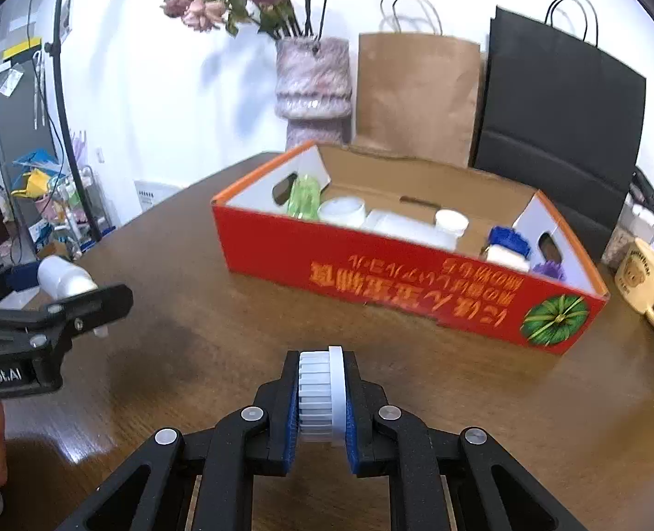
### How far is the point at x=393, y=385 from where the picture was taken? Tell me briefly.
The depth of the point at x=393, y=385 is 16.4 cm.

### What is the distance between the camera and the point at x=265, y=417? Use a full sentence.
From the lens, the point at x=265, y=417 is about 6.9 cm away.

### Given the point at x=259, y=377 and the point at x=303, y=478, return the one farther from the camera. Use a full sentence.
In this photo, of the point at x=259, y=377 and the point at x=303, y=478, the more distant one is the point at x=259, y=377.

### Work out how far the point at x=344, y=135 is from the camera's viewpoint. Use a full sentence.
In camera coordinates, the point at x=344, y=135 has a depth of 48.1 cm.

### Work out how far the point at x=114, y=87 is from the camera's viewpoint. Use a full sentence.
The camera sees the point at x=114, y=87 at a depth of 71.1 cm.

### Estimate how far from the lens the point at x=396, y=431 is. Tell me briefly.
The depth of the point at x=396, y=431 is 6.2 cm.

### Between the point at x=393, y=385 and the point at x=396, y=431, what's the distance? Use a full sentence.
Measured in 3D, the distance from the point at x=393, y=385 to the point at x=396, y=431 is 11.0 cm.

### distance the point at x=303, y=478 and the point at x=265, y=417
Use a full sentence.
The distance of the point at x=303, y=478 from the point at x=265, y=417 is about 8.3 cm.

